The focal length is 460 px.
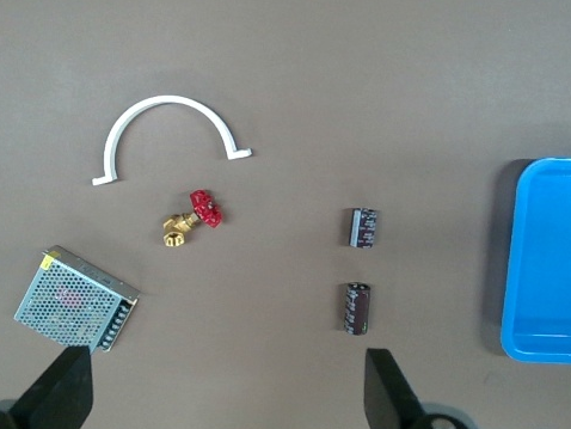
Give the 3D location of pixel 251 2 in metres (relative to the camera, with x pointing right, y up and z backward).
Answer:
(-0.042, 0.258, -0.552)

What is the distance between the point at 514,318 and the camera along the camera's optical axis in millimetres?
607

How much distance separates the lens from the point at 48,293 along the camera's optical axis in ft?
1.878

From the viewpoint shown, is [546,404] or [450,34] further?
[546,404]

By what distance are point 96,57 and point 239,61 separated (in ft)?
0.586

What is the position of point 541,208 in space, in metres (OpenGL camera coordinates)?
(0.329, 0.008, -0.615)

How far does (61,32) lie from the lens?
546mm

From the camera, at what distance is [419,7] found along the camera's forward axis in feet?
1.850

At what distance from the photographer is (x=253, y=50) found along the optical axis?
22.16 inches

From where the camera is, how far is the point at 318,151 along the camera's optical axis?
59.0 cm

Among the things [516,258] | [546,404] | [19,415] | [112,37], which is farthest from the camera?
[546,404]

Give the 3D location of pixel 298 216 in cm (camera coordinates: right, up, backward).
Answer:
(1.5, -0.3, -60.4)

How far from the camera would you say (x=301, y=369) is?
643 mm

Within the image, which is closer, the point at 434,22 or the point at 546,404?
the point at 434,22

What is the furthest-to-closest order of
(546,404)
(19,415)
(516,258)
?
(546,404), (516,258), (19,415)

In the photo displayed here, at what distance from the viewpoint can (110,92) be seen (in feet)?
1.846

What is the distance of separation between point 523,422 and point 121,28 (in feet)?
2.473

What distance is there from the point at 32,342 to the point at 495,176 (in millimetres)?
654

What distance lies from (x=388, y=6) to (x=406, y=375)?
48.4cm

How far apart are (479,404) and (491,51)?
472 mm

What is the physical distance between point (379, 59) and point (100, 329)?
0.493 m

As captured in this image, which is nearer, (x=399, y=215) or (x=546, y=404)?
(x=399, y=215)

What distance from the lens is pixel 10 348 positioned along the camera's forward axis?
61.7cm
